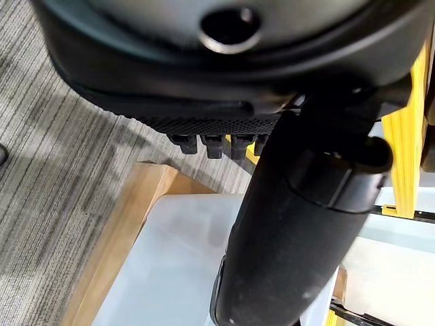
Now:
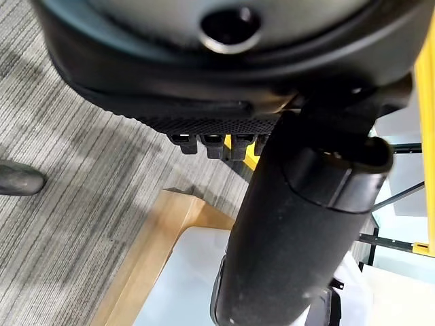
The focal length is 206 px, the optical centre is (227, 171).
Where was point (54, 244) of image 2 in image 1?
[24, 217]
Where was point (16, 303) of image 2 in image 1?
out of view
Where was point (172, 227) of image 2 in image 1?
[145, 196]
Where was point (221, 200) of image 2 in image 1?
[200, 173]
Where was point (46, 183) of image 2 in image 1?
[9, 155]
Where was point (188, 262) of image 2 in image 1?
[160, 226]
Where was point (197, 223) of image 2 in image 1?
[170, 191]
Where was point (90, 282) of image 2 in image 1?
[67, 255]
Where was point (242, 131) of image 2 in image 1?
on the gripper
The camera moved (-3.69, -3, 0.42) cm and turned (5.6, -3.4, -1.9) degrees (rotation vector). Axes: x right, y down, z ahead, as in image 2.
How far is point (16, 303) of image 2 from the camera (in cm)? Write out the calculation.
In image 1: out of view, so can't triangulate
Estimated depth ≈ 43.8 cm
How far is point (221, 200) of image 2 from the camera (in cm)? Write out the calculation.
In image 1: (200, 173)
Lens distortion: small
Corrected for the turn = (200, 173) rotated by (-5.6, 3.4, 1.9) degrees = (212, 192)
Parallax in x = 212 − 221 = -9 px, too small to triangulate
Estimated depth ≈ 78.1 cm
